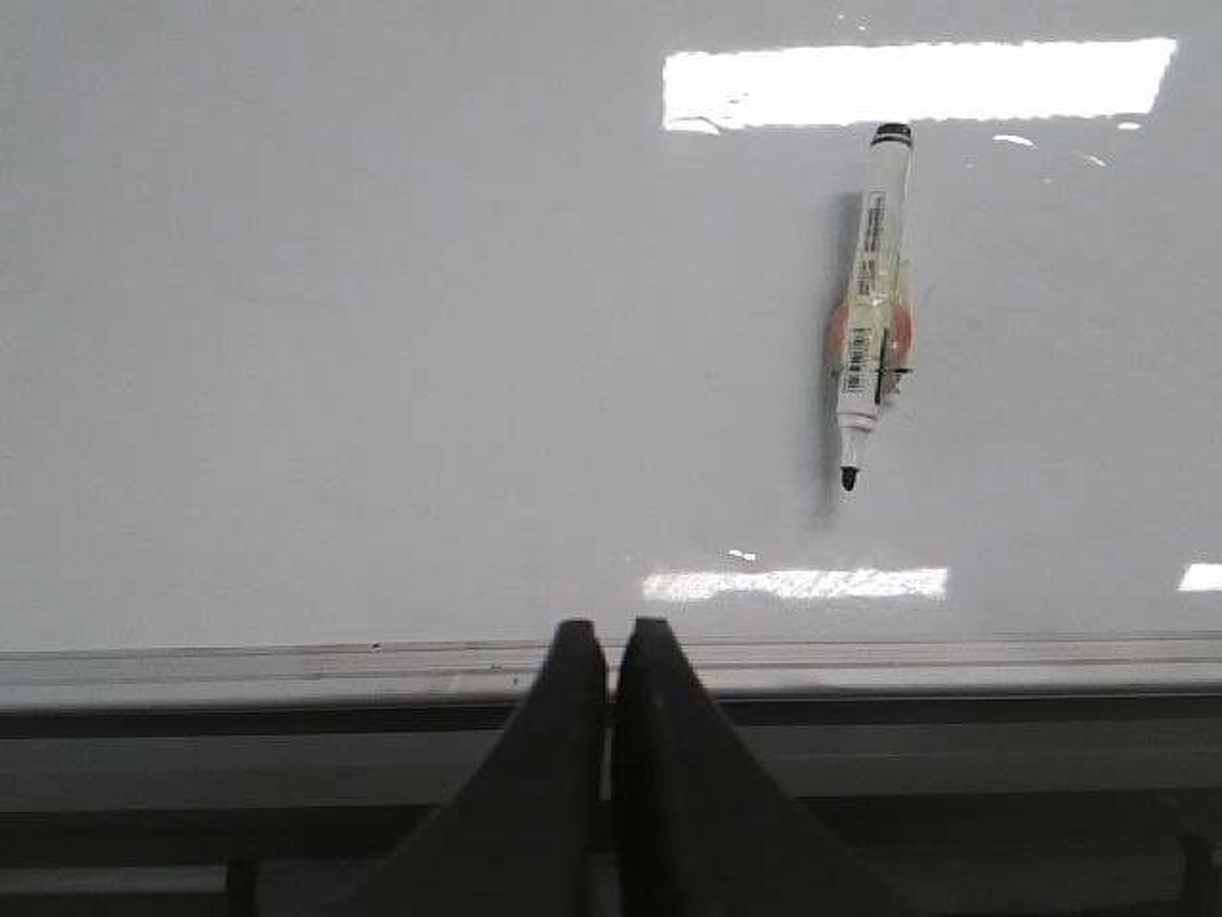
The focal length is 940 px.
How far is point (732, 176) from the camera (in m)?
0.37
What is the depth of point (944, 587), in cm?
33.6
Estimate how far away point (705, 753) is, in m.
0.08
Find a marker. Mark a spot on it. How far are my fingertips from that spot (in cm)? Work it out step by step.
Where the fingertips would meet: at (608, 688), depth ≈ 11.6 cm
Marker: at (871, 323), depth ≈ 33.4 cm
Ahead = object depth − fingertip depth = 33.4 − 11.6 = 21.8 cm
Right of the fingertips ≈ 9.2 cm
Down from the fingertips ≈ -6.7 cm
Distance = √(ahead² + right² + down²) = √(21.8² + 9.2² + (-6.7)²) = 24.6 cm
